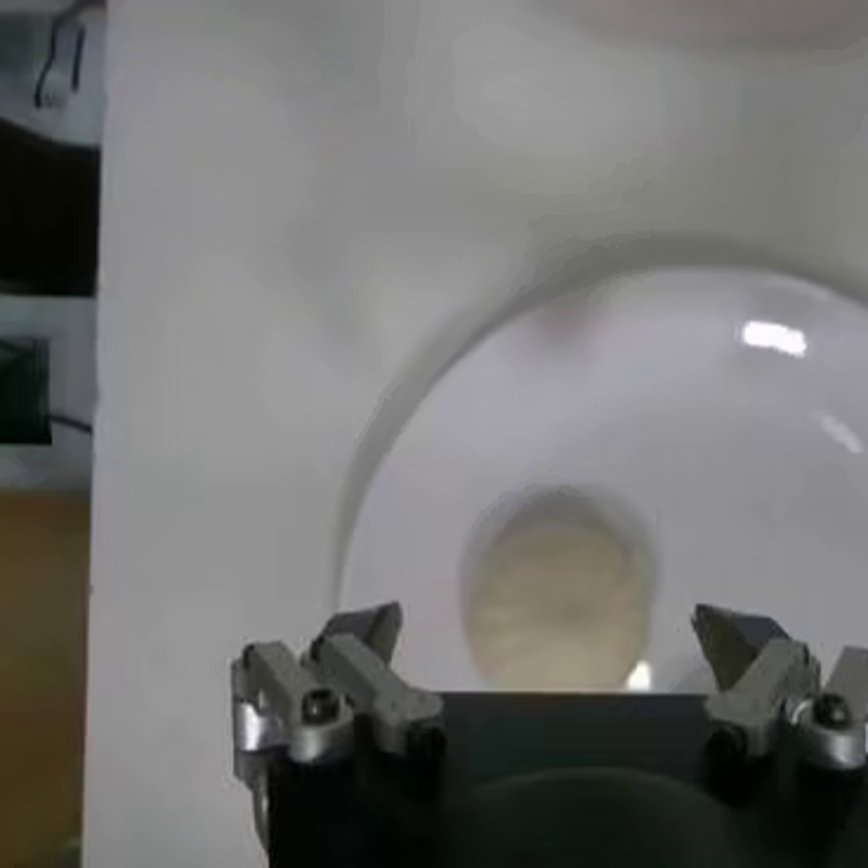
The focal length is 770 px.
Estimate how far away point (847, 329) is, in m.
0.345
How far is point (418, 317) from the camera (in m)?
0.361
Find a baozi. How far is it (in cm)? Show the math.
Position in the image: (560, 583)
Edge pixels: (468, 605), (647, 605)
Size in the image = 647 - 468 = 179 px
Actual size: about 8.1 cm
Distance from the camera = focal length * actual size / size in the image = 770 * 8.1 / 179 = 34.8 cm
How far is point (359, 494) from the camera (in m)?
0.357
